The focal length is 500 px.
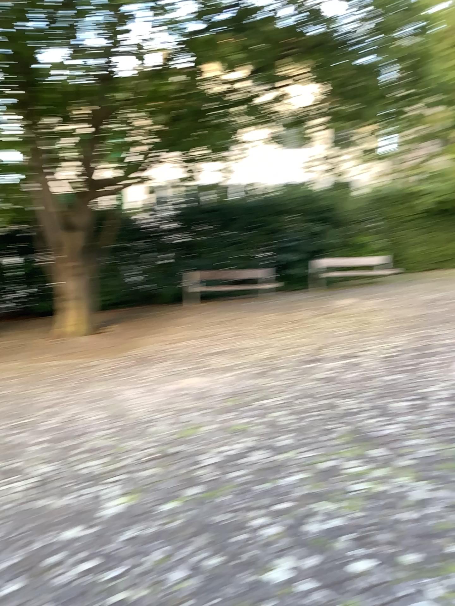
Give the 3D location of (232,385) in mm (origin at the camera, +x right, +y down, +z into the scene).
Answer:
(55, 854, 4793)

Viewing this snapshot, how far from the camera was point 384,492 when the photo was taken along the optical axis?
2.55 meters

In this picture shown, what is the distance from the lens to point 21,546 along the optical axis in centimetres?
235

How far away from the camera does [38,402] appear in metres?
4.74

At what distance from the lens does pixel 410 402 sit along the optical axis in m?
3.83

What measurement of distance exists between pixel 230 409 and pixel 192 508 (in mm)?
1546

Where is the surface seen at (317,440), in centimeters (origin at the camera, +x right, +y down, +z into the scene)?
(60, 94, 330)

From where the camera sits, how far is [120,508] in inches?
103

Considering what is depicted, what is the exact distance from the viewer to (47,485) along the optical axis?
9.72 ft

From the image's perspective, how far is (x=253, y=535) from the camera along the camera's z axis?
228 centimetres

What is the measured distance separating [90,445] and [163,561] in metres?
1.57

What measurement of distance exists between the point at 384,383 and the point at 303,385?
70cm

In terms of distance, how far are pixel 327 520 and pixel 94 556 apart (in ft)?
3.47

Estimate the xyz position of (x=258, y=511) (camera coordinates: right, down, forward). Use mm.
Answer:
(157, 1061, 2477)

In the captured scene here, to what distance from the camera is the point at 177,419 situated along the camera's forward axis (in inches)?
156

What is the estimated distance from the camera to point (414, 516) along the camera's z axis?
7.56ft
